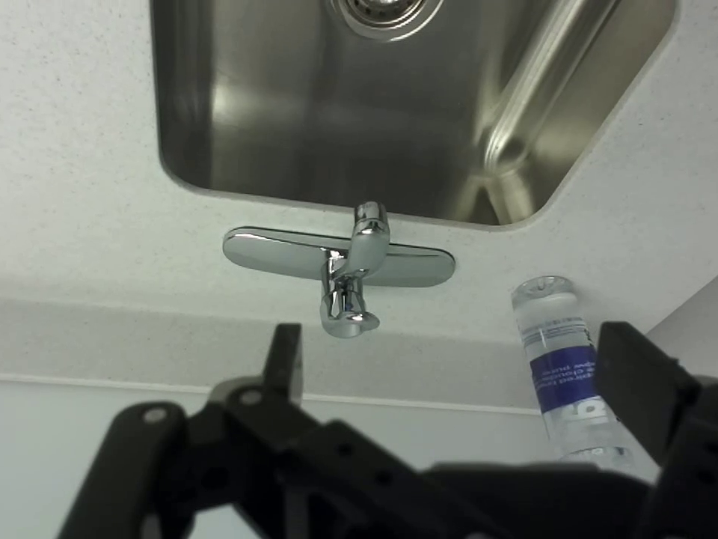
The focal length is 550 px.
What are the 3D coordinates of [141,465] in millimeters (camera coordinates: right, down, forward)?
(-37, 34, 93)

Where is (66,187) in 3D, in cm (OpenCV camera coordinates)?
(-27.3, -7.7, 50.5)

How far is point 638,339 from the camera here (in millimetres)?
142

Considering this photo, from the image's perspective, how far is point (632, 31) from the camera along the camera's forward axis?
0.474 meters

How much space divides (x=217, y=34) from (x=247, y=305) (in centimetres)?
30.5

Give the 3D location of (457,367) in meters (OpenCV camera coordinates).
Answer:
(0.131, 0.132, 0.740)

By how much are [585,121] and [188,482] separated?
0.518 metres

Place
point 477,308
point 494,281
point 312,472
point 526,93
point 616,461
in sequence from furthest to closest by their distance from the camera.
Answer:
1. point 477,308
2. point 494,281
3. point 526,93
4. point 616,461
5. point 312,472

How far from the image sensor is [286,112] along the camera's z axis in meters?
0.622

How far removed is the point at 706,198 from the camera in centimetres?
55.9

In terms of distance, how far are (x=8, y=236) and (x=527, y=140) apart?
56.9 cm

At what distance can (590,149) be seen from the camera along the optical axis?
1.657ft

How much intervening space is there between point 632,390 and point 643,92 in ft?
1.302

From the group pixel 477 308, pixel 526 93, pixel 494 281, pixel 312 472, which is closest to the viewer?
pixel 312 472

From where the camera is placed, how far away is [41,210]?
52.8 cm

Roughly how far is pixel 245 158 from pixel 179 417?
1.705ft

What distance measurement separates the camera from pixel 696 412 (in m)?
0.109

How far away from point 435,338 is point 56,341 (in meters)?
0.472

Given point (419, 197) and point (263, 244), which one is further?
point (419, 197)

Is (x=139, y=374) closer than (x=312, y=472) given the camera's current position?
No

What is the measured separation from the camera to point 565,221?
57.5 centimetres

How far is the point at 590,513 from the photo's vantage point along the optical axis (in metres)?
0.087

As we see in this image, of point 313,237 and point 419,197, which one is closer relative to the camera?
point 313,237
